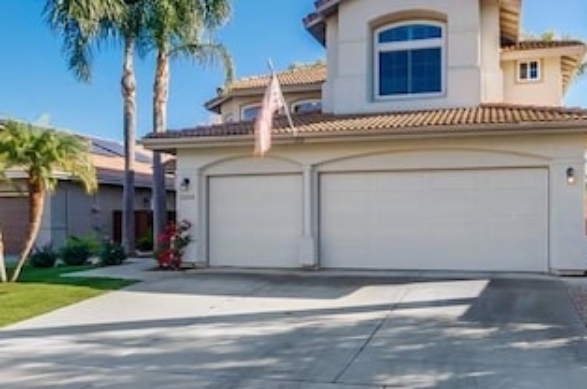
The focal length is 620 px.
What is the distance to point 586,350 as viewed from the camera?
22.9 feet

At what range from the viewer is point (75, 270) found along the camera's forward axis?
16.8m

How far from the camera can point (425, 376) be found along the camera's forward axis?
6.29 meters

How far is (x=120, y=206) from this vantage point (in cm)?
2695

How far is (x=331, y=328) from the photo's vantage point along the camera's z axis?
8.65m

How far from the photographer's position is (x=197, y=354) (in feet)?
25.0

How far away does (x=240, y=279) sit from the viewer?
13.6 m

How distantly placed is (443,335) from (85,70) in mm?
14993

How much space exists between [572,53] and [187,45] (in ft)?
38.4

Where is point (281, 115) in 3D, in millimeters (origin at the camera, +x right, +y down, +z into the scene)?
(-271, -2102, 16665)

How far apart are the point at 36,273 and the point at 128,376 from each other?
34.7ft

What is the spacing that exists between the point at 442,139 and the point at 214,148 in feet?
18.5

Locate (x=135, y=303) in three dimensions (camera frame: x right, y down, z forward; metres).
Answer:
(-2.74, 1.94, 11.17)

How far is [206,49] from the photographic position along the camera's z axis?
783 inches

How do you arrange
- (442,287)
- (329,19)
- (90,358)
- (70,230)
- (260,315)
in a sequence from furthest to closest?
(70,230) > (329,19) > (442,287) > (260,315) > (90,358)

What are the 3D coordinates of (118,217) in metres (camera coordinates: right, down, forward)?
(-7.26, 1.02, 26.97)

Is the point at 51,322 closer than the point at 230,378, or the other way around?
the point at 230,378

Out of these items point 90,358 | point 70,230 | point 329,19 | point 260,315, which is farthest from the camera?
point 70,230

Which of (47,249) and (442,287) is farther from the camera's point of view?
(47,249)

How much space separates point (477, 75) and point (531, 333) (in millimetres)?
8843

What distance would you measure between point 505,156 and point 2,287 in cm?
1117

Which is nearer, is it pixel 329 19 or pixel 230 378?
pixel 230 378

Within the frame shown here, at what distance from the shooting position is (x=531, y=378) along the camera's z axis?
237 inches
